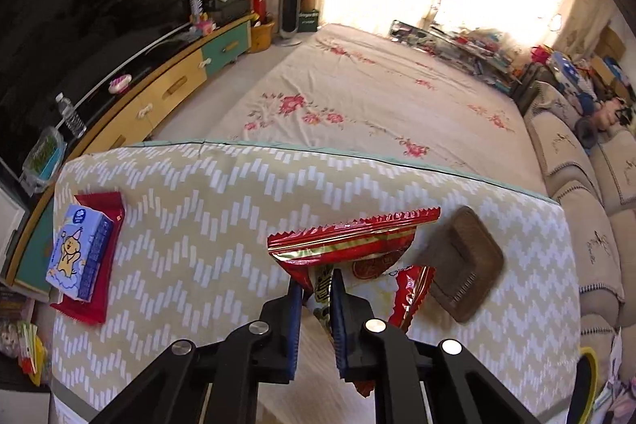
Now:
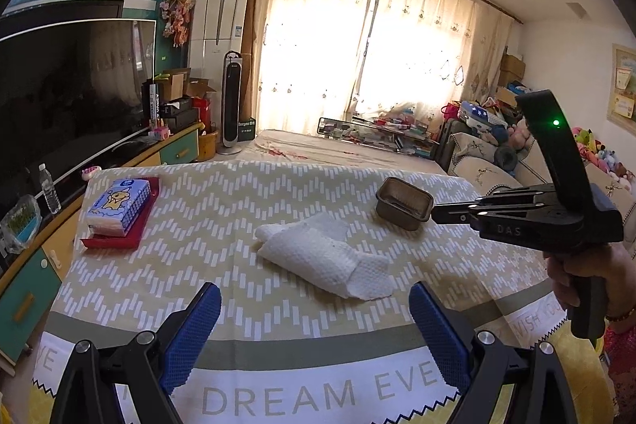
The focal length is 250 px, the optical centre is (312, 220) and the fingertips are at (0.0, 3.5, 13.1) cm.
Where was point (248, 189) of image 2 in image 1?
[241, 231]
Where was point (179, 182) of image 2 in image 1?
[146, 203]
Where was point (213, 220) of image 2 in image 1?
[186, 291]
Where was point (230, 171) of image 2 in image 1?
[213, 193]
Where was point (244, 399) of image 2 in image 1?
out of view
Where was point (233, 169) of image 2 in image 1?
[219, 190]
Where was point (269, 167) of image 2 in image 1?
[281, 186]
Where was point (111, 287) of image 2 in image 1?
[91, 370]
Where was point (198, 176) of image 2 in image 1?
[168, 197]
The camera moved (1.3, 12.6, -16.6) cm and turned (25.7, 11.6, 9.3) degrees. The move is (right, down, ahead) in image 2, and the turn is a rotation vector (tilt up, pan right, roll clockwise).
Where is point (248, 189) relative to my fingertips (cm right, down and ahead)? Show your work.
In image 1: (241, 231)
Lens distortion: small
With the camera's turn undone = (241, 231) rotated by (-25.7, -11.6, -9.3) degrees = (179, 381)
Disparity in y = 381 − 189 = 192 px
Pixels from centre = 381 − 220 = 161 px
Depth = (focal length × move down − pixels from centre × move ahead) / disparity = (250 × 12.6 − 161 × (-16.6)) / 192 = (3150 − (-2672.6)) / 192 = 5822.6 / 192 = 30.3 cm
Right of the camera ≈ -8.0 cm
Down from the camera ≈ -3.9 cm
Offset = (right, down, depth) − fingertips = (-8.0, -3.9, 30.3) − (0.0, 3.5, 13.1) = (-8.0, -7.4, 17.2) cm
Would the fingertips close on that exact spot? no
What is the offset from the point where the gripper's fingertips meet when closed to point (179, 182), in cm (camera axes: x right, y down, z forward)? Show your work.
In image 1: (146, 203)
Lens distortion: large, but it mostly cancels out here
With the camera's turn undone = (146, 203) rotated by (-25.7, -11.6, -9.3) degrees = (43, 371)
Disparity in y = 371 − 182 = 189 px
Pixels from centre = 371 − 220 = 151 px
Depth = (focal length × move down − pixels from centre × move ahead) / disparity = (250 × 12.6 − 151 × (-16.6)) / 189 = (3150 − (-2506.6)) / 189 = 5656.6 / 189 = 29.9 cm
Right of the camera ≈ -17.8 cm
Down from the camera ≈ -5.2 cm
Offset = (right, down, depth) − fingertips = (-17.8, -5.2, 29.9) − (0.0, 3.5, 13.1) = (-17.8, -8.7, 16.8) cm
Would the fingertips close on that exact spot? no
